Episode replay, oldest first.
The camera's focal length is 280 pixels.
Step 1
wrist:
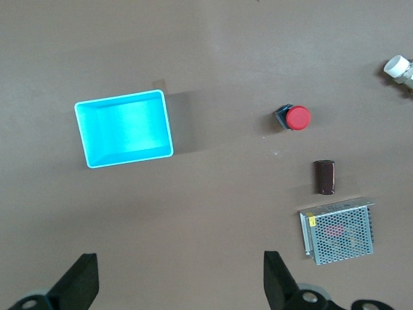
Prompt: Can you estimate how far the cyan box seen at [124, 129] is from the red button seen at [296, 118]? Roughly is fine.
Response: 0.30 meters.

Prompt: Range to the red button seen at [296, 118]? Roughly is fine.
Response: 0.44 meters.

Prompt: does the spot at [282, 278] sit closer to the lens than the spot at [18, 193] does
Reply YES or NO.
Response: YES.

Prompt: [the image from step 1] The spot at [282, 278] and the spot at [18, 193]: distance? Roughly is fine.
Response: 0.57 meters.

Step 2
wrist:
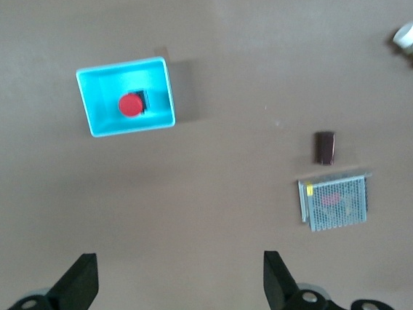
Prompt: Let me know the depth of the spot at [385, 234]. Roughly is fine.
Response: 0.61 meters.

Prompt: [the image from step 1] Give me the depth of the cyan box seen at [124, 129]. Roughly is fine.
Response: 0.52 meters.

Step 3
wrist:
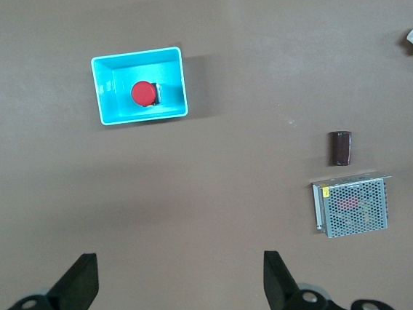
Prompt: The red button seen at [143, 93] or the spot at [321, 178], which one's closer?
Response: The red button seen at [143, 93].

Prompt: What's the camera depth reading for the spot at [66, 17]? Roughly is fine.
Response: 0.49 meters.

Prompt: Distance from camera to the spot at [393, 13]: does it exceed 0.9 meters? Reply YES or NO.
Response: NO.

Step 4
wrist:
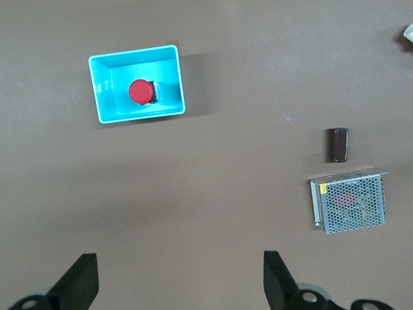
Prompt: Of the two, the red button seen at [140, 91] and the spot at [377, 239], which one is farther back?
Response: The spot at [377, 239].

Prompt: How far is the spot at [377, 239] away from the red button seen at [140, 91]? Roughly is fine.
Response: 0.54 meters.

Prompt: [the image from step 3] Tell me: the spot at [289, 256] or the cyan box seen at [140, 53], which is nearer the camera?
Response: The cyan box seen at [140, 53].

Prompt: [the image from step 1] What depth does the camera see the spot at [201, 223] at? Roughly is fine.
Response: 0.55 meters.

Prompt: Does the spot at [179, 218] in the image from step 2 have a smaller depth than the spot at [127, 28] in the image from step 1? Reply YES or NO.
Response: NO.

